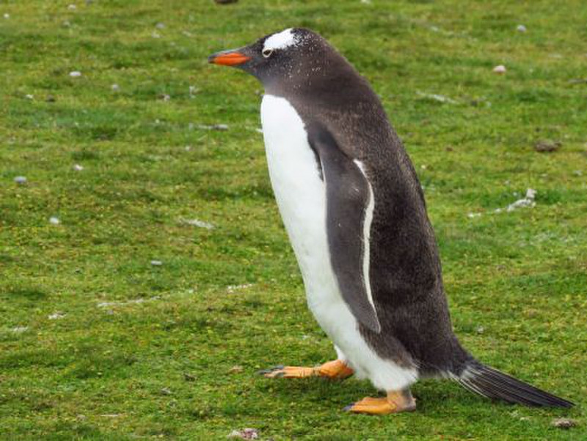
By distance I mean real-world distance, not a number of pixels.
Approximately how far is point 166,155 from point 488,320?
772 cm

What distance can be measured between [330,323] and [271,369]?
0.91m

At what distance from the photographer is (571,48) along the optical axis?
3216cm

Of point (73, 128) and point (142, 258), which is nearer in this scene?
point (142, 258)

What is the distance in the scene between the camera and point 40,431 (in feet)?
35.5

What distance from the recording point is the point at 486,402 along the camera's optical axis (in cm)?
1203

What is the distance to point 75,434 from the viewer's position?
10.8m

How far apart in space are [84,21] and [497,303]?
1602cm

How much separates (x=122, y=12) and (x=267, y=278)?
15.6 metres

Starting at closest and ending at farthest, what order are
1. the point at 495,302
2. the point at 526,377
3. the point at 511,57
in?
1. the point at 526,377
2. the point at 495,302
3. the point at 511,57

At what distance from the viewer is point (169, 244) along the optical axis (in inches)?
698

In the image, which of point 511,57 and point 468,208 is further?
point 511,57

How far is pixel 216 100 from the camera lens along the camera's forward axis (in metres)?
25.9

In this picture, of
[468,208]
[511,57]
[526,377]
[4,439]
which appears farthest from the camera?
[511,57]

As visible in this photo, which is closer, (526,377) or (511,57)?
(526,377)

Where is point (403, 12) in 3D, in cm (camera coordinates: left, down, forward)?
(-159, -300, 3447)

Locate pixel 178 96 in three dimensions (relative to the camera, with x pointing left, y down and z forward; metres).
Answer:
(1.26, -1.35, 26.06)

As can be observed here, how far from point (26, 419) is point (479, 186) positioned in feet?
35.4

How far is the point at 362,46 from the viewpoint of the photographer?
29.8 meters

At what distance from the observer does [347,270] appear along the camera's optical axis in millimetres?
11359

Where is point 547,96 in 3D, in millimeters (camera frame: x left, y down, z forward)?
(-2910, -1419, 27297)

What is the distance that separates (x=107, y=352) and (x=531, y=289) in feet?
12.6

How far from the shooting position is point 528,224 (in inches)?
759
